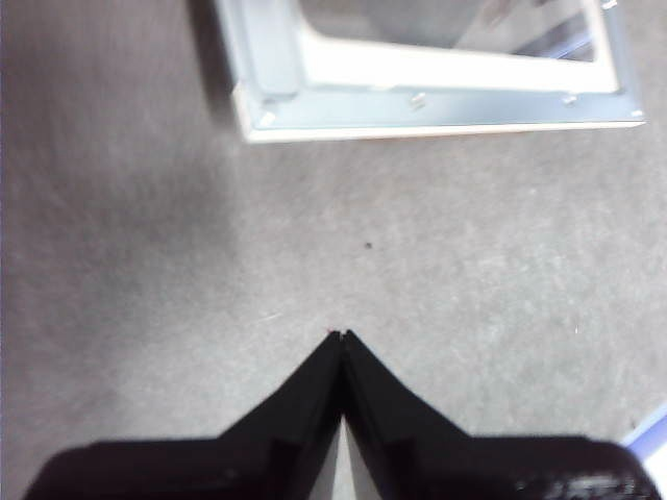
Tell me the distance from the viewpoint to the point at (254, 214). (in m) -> 0.215 m
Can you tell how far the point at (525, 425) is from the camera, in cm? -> 29.9 cm
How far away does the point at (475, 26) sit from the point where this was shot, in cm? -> 30.9 cm
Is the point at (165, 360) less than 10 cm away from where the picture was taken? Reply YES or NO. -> NO
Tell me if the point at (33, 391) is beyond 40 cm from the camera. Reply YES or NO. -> NO
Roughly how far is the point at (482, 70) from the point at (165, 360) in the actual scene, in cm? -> 20.4 cm
